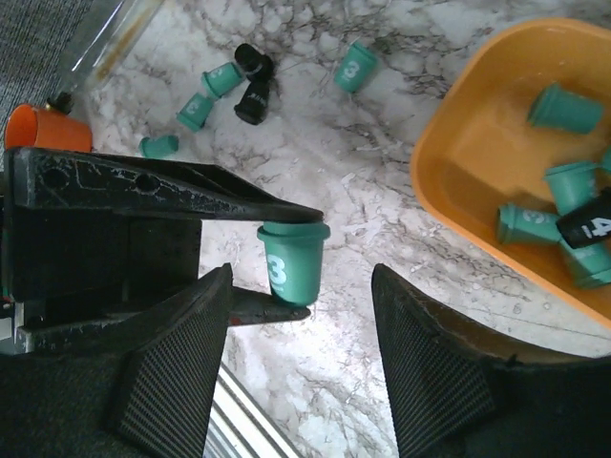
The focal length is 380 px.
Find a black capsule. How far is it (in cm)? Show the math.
Pixel: (251, 110)
Opposite edges: (244, 120), (268, 84)
Size in the image = √((268 − 244)² + (120 − 84)²) = 43 px
Actual size ≈ 5.1 cm
Depth = focal length × actual size / size in the image = 380 × 5.1 / 43 = 45.1 cm
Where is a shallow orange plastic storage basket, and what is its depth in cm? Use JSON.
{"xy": [480, 159], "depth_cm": 33.2}
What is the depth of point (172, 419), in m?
0.083
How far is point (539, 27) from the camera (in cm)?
26.3
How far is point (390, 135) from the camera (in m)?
0.374
